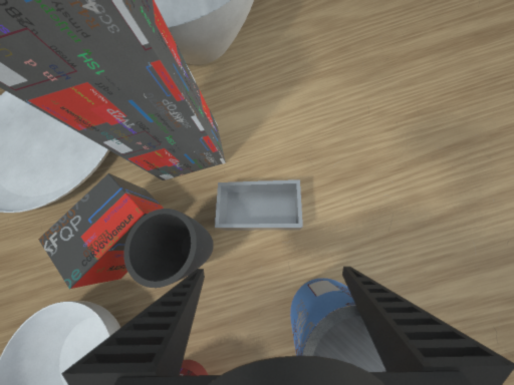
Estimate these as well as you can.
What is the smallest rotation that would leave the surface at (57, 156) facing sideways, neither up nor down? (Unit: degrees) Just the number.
90

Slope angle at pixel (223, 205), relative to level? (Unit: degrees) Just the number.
85

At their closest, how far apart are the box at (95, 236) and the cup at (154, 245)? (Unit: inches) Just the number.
0.4

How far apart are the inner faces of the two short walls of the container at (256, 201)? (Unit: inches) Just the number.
3.4

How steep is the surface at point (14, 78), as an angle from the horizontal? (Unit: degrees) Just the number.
90

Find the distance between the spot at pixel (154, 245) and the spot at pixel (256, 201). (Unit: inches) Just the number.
4.8

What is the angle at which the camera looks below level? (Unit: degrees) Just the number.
72

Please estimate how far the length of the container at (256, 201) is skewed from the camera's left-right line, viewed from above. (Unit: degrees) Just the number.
0

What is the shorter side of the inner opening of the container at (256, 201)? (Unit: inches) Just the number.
1.7

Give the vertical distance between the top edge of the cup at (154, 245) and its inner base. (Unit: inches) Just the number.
2.9

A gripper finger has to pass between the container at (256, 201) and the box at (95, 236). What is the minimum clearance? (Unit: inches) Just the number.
2.5

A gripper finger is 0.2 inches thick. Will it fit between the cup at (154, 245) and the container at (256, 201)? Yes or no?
Yes

